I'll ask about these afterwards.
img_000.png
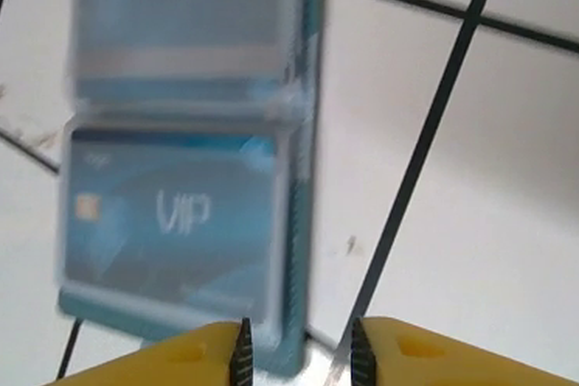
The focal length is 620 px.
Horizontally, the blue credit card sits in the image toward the left.
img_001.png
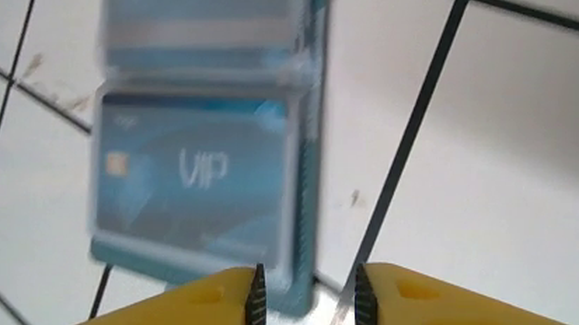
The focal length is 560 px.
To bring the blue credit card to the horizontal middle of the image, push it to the right.
